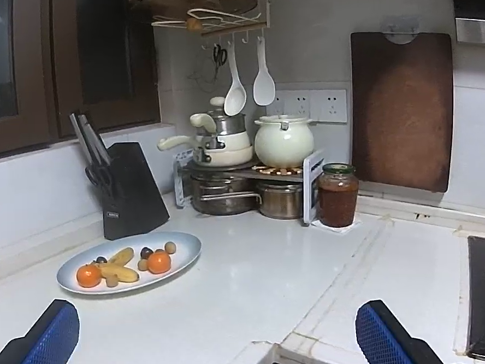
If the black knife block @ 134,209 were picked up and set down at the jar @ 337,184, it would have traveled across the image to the right.
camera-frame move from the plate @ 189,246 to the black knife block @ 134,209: 0.139 metres left, 0.080 metres up and 0.070 metres forward
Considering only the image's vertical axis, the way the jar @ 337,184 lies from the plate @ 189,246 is up.
